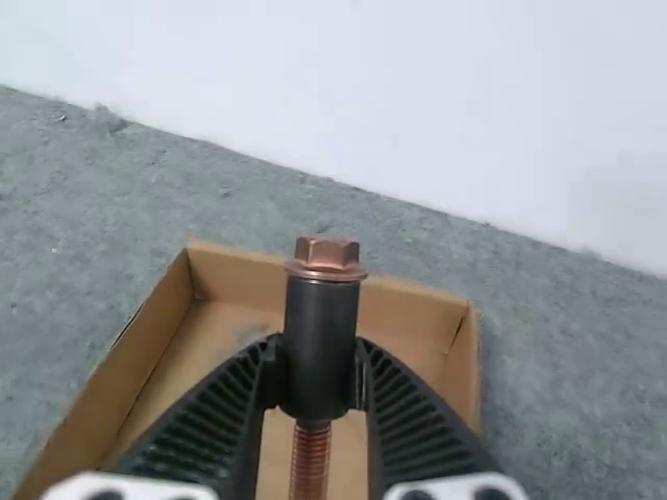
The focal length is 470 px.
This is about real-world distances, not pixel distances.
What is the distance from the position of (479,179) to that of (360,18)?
12.4 centimetres

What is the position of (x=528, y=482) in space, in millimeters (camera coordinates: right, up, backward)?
(82, -105, -212)

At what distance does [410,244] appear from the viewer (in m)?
0.32

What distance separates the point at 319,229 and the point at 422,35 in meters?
0.14

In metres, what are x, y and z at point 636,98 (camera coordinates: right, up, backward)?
(0.149, 0.078, -0.241)

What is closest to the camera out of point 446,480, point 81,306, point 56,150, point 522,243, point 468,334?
point 446,480

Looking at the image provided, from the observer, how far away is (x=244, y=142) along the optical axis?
14.42 inches

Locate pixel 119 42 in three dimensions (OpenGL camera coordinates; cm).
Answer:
(-16.5, 15.2, -34.4)

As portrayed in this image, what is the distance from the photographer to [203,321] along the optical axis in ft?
0.86

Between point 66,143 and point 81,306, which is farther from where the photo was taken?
point 66,143

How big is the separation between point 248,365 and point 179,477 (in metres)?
0.03

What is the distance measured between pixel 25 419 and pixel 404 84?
268 mm

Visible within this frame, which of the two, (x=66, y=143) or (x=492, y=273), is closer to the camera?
(x=492, y=273)

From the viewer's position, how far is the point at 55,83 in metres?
0.40

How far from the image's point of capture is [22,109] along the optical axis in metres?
0.41

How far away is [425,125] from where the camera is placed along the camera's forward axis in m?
0.30

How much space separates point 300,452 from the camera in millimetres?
120

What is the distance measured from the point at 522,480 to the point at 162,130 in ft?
1.18

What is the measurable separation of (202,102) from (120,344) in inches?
8.29

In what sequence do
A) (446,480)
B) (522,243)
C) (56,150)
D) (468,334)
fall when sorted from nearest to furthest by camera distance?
(446,480) → (468,334) → (522,243) → (56,150)

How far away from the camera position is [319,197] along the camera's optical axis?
345 mm

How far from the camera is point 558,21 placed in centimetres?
23.1

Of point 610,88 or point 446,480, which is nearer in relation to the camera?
point 446,480
